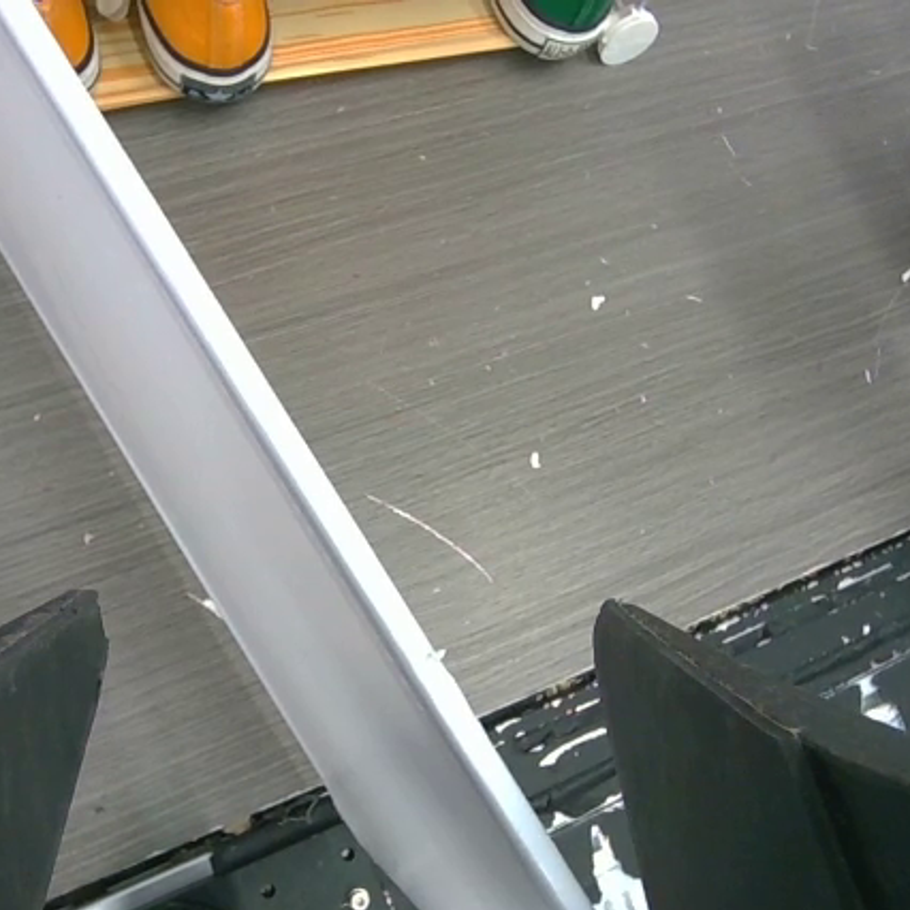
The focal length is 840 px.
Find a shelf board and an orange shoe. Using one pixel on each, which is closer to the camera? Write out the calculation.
Shelf board: at (323, 37), depth ≈ 46.6 cm
Orange shoe: at (210, 43), depth ≈ 40.3 cm
Depths: 40.3 < 46.6
Closer: orange shoe
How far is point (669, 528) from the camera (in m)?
0.47
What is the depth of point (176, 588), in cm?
40.9
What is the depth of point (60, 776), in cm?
12.6
